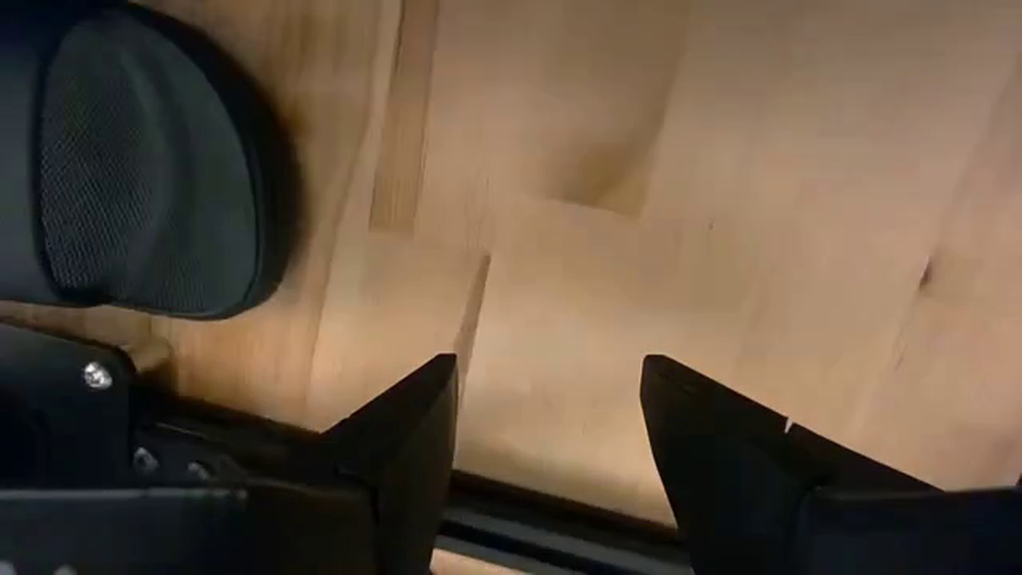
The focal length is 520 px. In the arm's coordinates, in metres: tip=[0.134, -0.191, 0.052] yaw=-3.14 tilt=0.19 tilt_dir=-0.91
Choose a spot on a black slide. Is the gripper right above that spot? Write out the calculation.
Black slide: at (147, 162)
Going straight down, the gripper lands at: (568, 311)
Error right in the image ≈ -0.132 m
Error up in the image ≈ 0.049 m
Image right, in the arm's axes = (cos(yaw), sin(yaw)) = (cos(-3.14), sin(-3.14)) = (-1.000, -0.002)
Image up, in the arm's axes = (-sin(yaw), cos(yaw)) = (0.002, -1.000)
Move = error right · image right + error up · image up = -0.132 · (-1.000, -0.002) + 0.049 · (0.002, -1.000) = (0.132, -0.049) m
New position = tip + move = (0.134, -0.191) + (0.132, -0.049) = (0.266, -0.240) m
Length of the move = √(0.132² + (-0.049)²) = 0.141 m
Lined up (within 0.02 m)? 0.141 ≥ 0.02, so no
